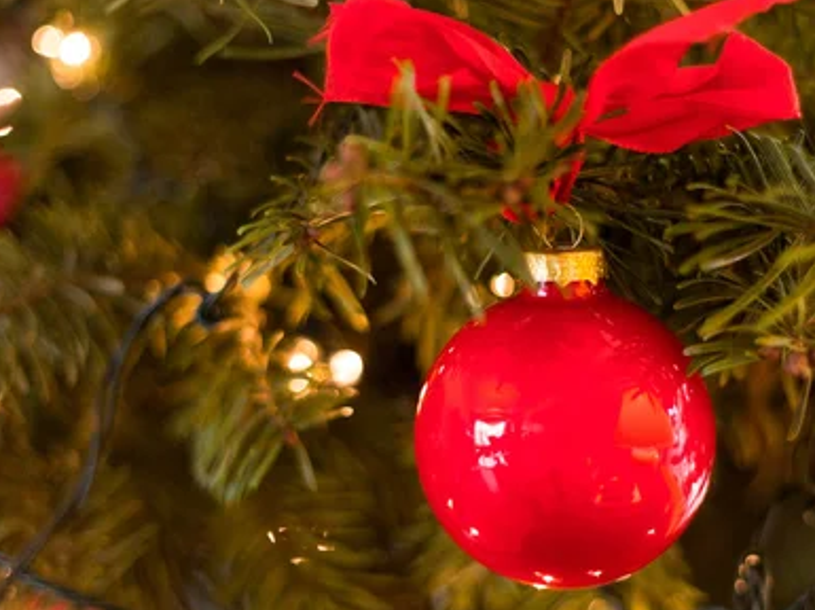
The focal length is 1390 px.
Q: Planning a pinch grasp: is the red christmas ornament located at (564, 431) narrower than the 3 centimeters finger gap? Yes or no?
A: No
Q: Actual length of the gold ornament cap, please. (in centimeters)
A: 1.7
Q: From end to end, how long is the red satin ribbon located at (614, 92)? (in centimeters)
A: 9.1
